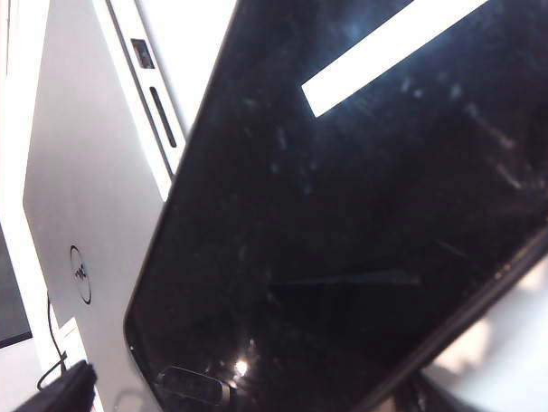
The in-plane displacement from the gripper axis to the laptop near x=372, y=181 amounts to 2.5 cm to the right and 4.7 cm up.
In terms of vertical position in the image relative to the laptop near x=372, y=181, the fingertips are further down.
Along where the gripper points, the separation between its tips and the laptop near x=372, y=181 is 0.8 cm.
